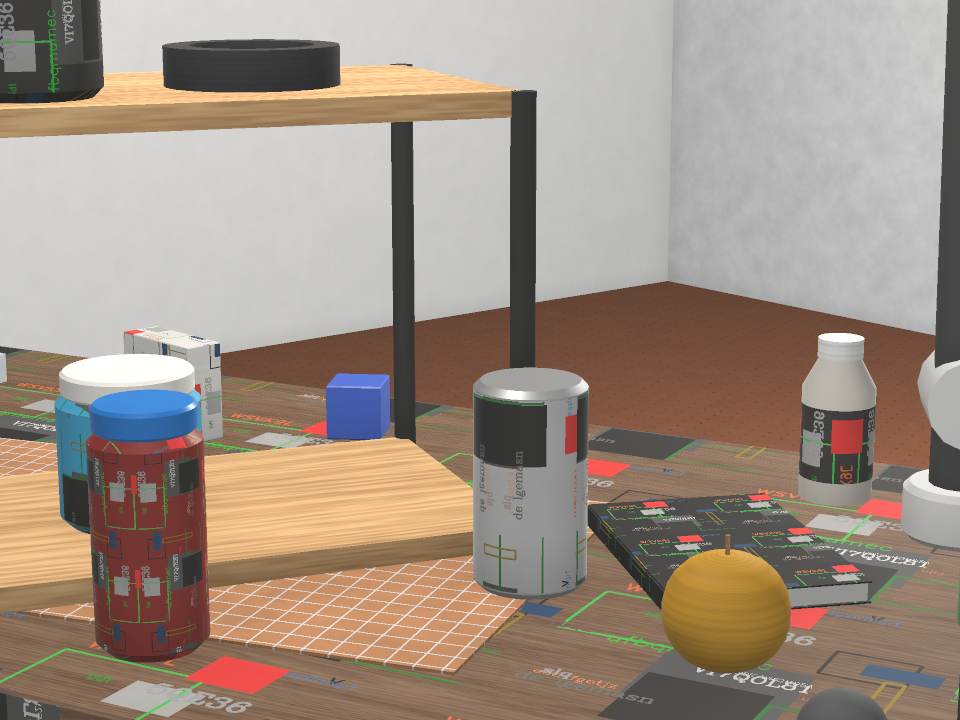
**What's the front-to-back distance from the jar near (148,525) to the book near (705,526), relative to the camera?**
20 centimeters.

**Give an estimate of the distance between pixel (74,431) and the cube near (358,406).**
32 centimeters.

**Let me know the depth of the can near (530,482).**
107 centimeters.

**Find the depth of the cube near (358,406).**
143 centimeters.

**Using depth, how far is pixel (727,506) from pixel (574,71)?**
388 centimeters.

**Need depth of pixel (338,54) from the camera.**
115 centimeters.

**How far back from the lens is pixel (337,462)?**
131 centimeters.

